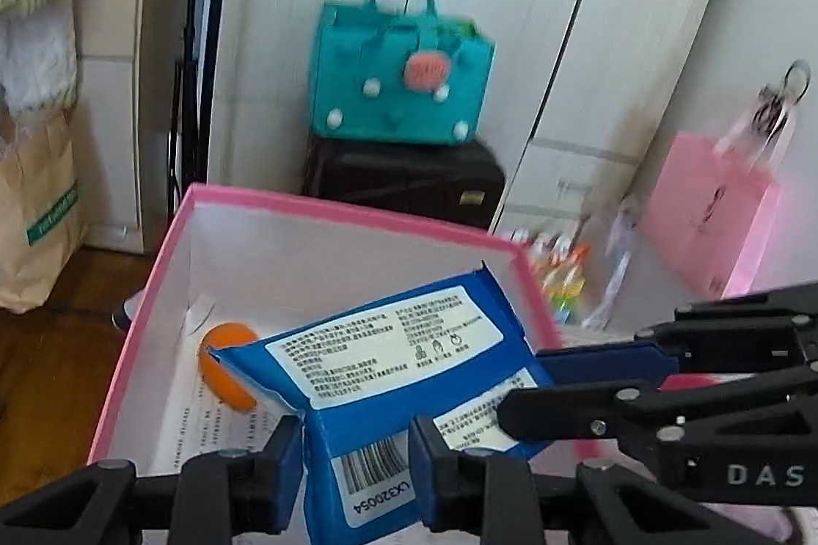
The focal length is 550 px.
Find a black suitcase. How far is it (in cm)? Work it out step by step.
Location: (454, 184)
Edges: (308, 152), (503, 189)
Size in the image = √((503 − 308)² + (189 − 152)²) = 198 px
Real size ≈ 35.9 cm
Distance = focal length × real size / size in the image = 550 × 35.9 / 198 = 99.7 cm
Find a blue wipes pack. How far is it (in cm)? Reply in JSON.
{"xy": [442, 349], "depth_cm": 18.7}
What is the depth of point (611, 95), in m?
1.079
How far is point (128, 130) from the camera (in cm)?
111.4
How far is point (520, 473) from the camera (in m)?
0.096
